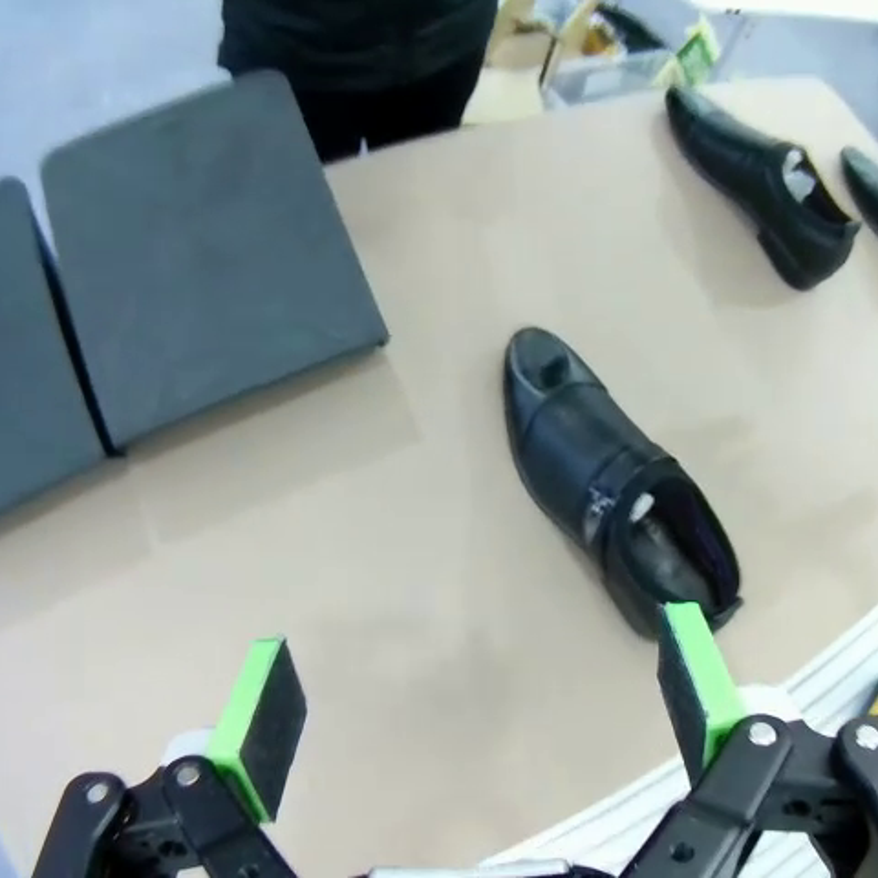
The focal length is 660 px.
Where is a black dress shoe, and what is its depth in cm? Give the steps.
Pixel: (604, 483)
Opposite edges: (558, 525), (658, 448)
Apparent size = sqrt((658 - 558)**2 + (525 - 448)**2) = 126 px
Real size ~ 9.1 cm
Distance = focal length * real size / apparent size = 660 * 9.1 / 126 = 47.7 cm
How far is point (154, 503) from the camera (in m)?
0.47
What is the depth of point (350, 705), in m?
0.45
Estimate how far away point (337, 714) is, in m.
0.45
